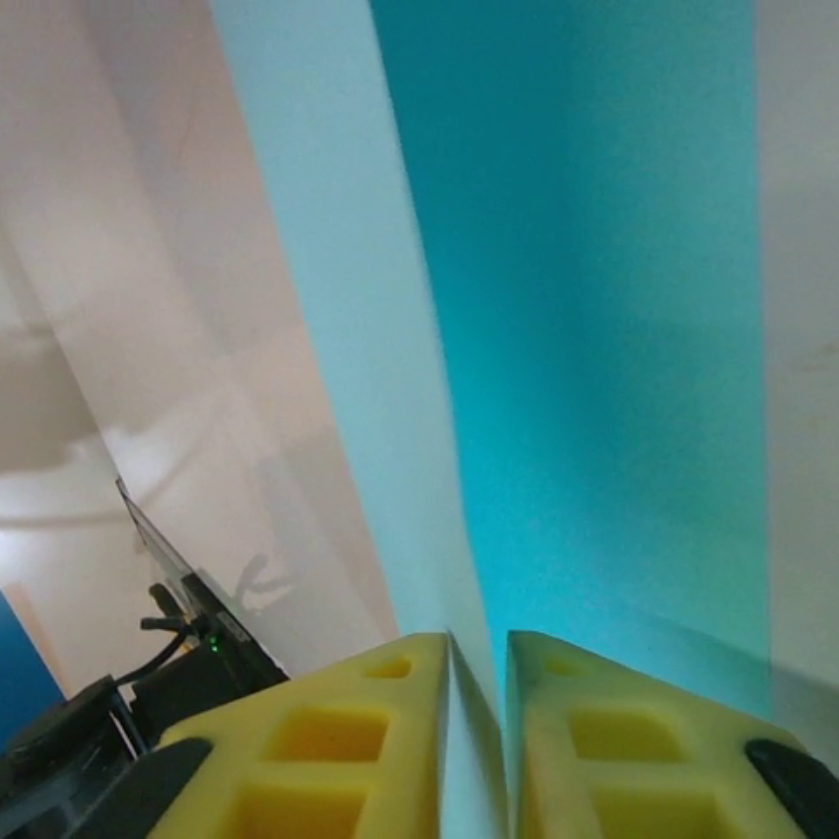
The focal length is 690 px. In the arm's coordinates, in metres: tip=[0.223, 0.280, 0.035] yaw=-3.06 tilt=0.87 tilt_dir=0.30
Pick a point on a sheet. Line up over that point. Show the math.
Sheet: at (595, 350)
Spot straight below the gripper: (488, 657)
Gap right in the picture ≈ -0.004 m
Gap up in the picture ≈ 0.040 m
Picture right, in the arm's axes = (cos(yaw), sin(yaw)) = (cos(-3.06), sin(-3.06)) = (-0.997, -0.082)
Picture up, in the arm's axes = (-sin(yaw), cos(yaw)) = (0.082, -0.997)
Move = gap right * picture right + gap up * picture up = -0.004 * (-0.997, -0.082) + 0.040 * (0.082, -0.997) = (0.007, -0.040) m
New position = tip + move = (0.223, 0.280) + (0.007, -0.040) = (0.230, 0.240) m
Length of the move = sqrt(0.007^2 + (-0.040)^2) = 0.041 m
Already lined up (within 0.02 m)? 0.041 >= 0.02, so no
